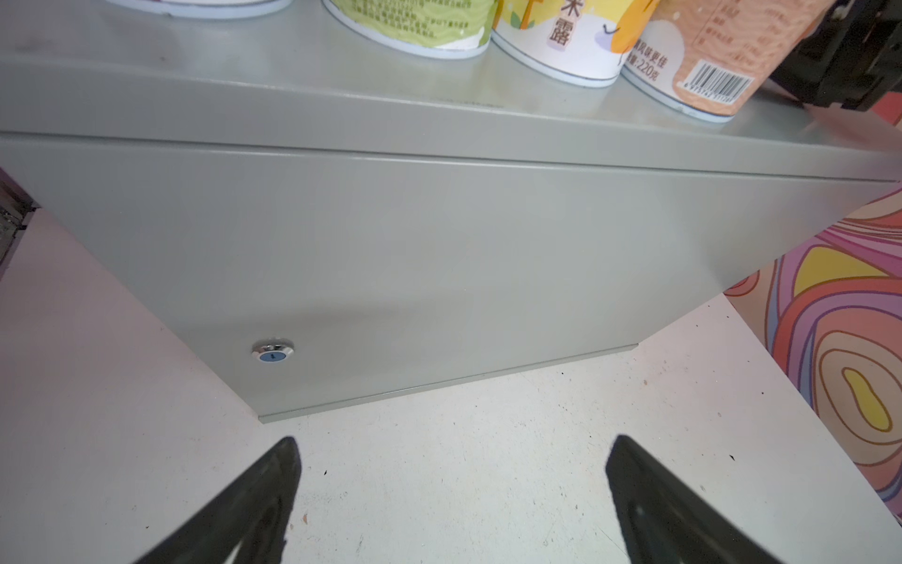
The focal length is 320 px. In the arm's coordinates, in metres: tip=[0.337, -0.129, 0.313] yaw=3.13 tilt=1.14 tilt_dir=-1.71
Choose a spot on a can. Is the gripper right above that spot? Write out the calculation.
Can: at (571, 40)
Going straight down, the gripper lands at: (377, 515)
Gap right in the picture ≈ 0.037 m
Gap up in the picture ≈ 0.139 m
Picture right, in the arm's axes = (cos(yaw), sin(yaw)) = (cos(3.13), sin(3.13)) = (-1.000, 0.012)
Picture up, in the arm's axes = (-sin(yaw), cos(yaw)) = (-0.012, -1.000)
Move = gap right × picture right + gap up × picture up = 0.037 × (-1.000, 0.012) + 0.139 × (-0.012, -1.000) = (-0.039, -0.139) m
New position = tip + move = (0.337, -0.129) + (-0.039, -0.139) = (0.298, -0.268) m
Distance to move = √((-0.039)² + (-0.139)²) = 0.144 m
Lined up (within 0.02 m)? 0.144 ≥ 0.02, so no
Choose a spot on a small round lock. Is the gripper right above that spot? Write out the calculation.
Small round lock: at (270, 351)
Going straight down, the gripper lands at: (377, 515)
Gap right in the picture ≈ -0.095 m
Gap up in the picture ≈ 0.078 m
Picture right, in the arm's axes = (cos(yaw), sin(yaw)) = (cos(3.13), sin(3.13)) = (-1.000, 0.012)
Picture up, in the arm's axes = (-sin(yaw), cos(yaw)) = (-0.012, -1.000)
Move = gap right × picture right + gap up × picture up = -0.095 × (-1.000, 0.012) + 0.078 × (-0.012, -1.000) = (0.094, -0.079) m
New position = tip + move = (0.337, -0.129) + (0.094, -0.079) = (0.431, -0.208) m
Distance to move = √(0.094² + (-0.079)²) = 0.123 m
Lined up (within 0.02 m)? 0.123 ≥ 0.02, so no
